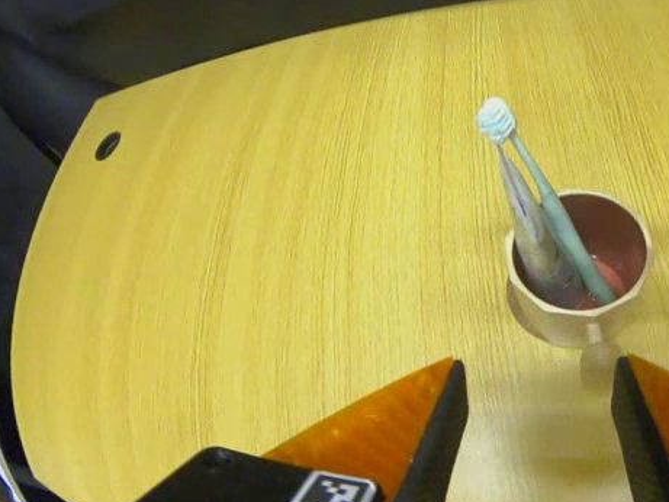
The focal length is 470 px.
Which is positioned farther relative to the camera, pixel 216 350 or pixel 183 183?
pixel 183 183

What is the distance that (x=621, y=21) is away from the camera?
301 millimetres

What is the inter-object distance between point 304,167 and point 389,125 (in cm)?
8.1

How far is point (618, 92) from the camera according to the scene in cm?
28.0

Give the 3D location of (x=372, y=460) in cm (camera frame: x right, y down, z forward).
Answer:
(0.3, 5.2, 9.4)

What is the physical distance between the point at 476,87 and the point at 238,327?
0.284 m

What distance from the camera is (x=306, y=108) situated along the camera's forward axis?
0.410 meters

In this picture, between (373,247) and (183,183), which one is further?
(183,183)

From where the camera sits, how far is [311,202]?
0.362 m

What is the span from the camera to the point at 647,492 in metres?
0.072

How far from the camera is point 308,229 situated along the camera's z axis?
35.3 centimetres

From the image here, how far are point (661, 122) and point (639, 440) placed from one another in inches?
11.15

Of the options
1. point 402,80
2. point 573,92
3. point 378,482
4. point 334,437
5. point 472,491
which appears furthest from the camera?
point 402,80

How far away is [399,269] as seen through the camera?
308 millimetres

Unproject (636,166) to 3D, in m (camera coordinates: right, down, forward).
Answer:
(0.198, -0.063, 0.255)

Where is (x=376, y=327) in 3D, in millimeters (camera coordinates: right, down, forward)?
(25, 55, 299)

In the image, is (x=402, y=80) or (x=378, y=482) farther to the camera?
(x=402, y=80)

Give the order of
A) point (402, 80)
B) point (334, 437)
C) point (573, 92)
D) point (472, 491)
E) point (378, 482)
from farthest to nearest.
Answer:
point (402, 80)
point (573, 92)
point (472, 491)
point (334, 437)
point (378, 482)

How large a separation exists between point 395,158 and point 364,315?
13.5cm

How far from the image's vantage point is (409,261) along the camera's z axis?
12.06 inches

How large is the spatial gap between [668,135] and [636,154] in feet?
0.105

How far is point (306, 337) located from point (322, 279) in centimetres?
4.7

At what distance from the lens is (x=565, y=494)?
210 mm
